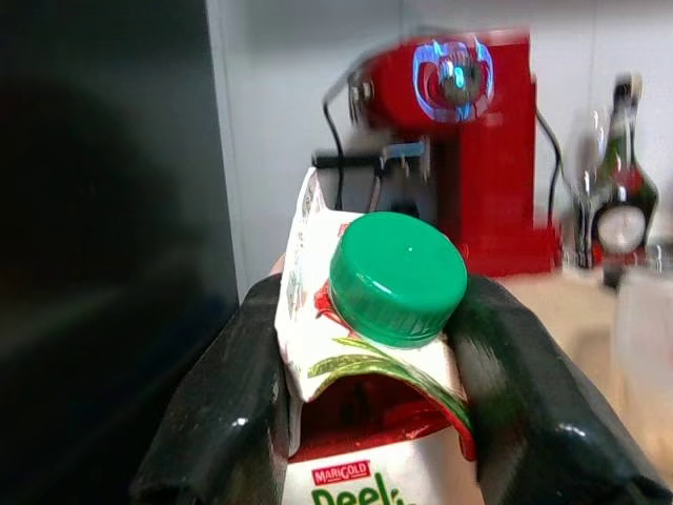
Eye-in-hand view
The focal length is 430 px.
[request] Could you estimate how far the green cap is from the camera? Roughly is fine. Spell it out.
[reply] Eight centimetres.
